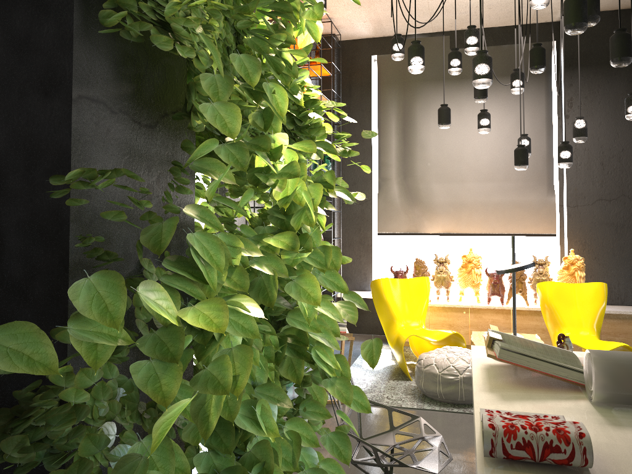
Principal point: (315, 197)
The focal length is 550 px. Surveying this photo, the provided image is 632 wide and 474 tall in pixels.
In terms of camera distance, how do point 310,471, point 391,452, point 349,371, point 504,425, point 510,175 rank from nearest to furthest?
point 310,471
point 349,371
point 504,425
point 391,452
point 510,175

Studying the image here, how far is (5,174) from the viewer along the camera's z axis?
41.2 inches

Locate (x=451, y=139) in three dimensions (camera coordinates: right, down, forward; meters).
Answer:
(1.73, -0.75, 6.98)

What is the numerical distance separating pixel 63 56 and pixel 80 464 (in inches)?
27.6

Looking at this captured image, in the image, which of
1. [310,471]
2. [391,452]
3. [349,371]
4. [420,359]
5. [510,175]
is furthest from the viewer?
[510,175]

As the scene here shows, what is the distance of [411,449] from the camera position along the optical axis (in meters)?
2.50

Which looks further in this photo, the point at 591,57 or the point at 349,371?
the point at 591,57

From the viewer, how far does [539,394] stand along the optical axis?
2.14 meters

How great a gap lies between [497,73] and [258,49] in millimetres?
6160

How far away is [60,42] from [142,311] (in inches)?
22.5

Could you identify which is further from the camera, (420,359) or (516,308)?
(516,308)

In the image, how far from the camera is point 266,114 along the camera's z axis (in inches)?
47.4

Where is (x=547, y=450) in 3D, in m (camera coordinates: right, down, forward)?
(0.62, 0.68, 1.47)

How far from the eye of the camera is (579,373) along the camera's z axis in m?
2.16

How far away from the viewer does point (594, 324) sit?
523cm

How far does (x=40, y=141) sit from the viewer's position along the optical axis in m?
1.03

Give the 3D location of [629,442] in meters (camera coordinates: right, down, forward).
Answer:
(0.96, 0.75, 1.67)

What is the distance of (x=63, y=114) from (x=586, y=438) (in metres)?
1.51

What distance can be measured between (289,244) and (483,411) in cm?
130

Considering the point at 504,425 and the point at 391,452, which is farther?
the point at 391,452

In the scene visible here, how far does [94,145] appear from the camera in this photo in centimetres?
107

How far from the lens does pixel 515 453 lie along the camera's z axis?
149 centimetres

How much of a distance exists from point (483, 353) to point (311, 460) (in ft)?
5.93
